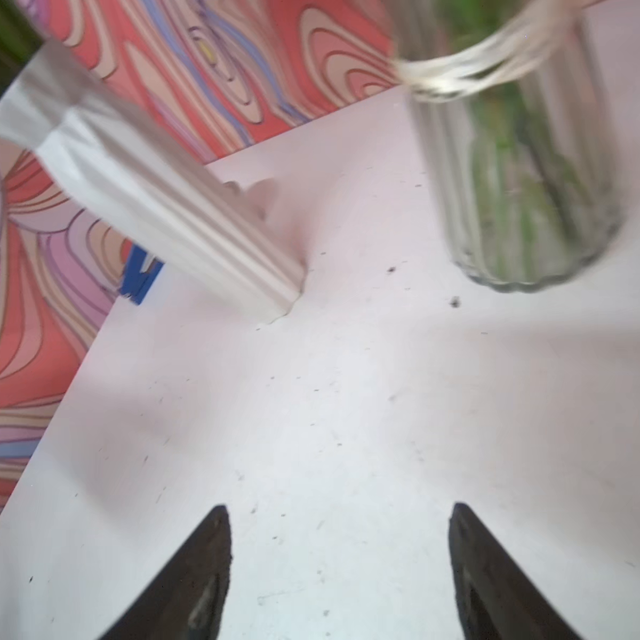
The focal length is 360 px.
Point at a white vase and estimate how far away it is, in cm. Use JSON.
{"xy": [119, 165], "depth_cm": 24.4}
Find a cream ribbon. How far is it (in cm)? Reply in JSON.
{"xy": [453, 76], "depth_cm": 14.3}
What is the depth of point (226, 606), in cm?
26.1
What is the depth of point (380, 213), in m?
0.359
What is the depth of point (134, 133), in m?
0.243
